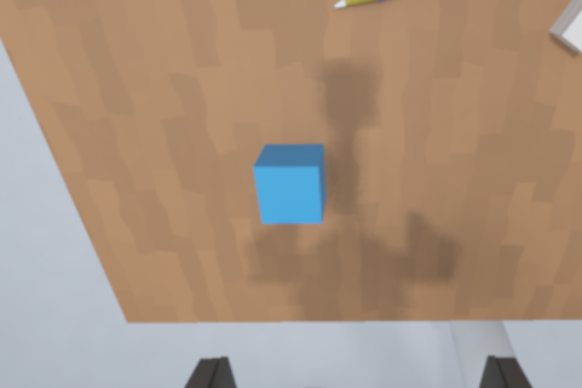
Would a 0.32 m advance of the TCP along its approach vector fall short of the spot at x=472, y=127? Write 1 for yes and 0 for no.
0
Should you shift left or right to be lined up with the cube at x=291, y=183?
Left
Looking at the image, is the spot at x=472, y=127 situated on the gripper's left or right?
Right
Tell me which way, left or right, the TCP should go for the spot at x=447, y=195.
Right
